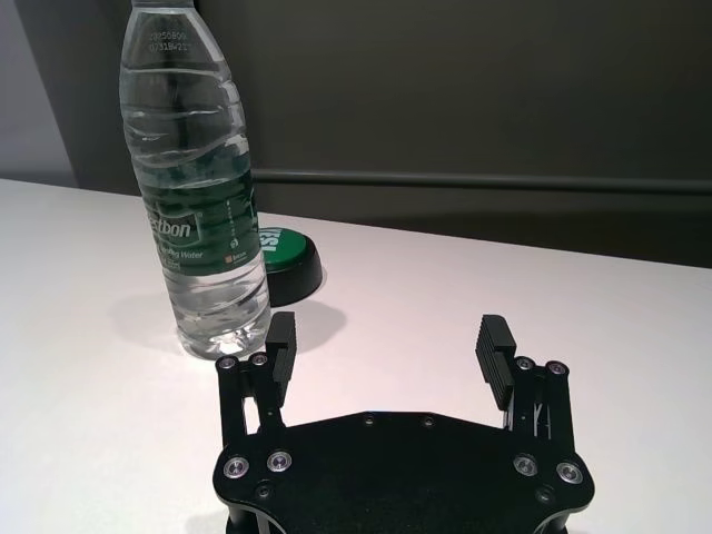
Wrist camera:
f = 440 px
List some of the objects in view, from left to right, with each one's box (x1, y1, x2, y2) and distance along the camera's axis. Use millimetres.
- clear plastic water bottle: [120, 0, 270, 358], 206 mm
- green push button: [259, 228, 307, 271], 350 mm

